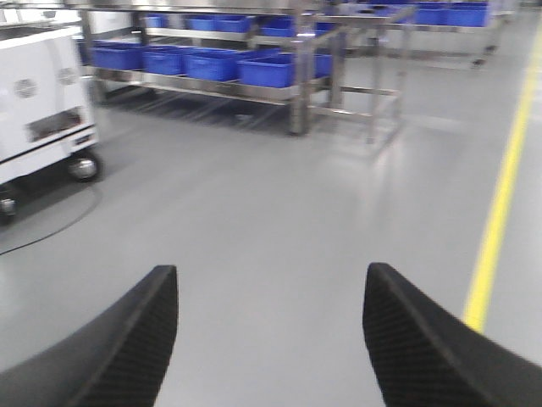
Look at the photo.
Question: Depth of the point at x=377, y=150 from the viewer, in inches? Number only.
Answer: 108.6

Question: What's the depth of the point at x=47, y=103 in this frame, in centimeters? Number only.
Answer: 195.2

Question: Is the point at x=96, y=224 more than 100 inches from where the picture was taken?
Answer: No.

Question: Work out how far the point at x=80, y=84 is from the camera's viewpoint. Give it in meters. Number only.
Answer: 2.301

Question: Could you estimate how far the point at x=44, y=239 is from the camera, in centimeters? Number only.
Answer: 175.1

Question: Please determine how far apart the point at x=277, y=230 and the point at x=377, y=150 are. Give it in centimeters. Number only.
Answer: 111.2

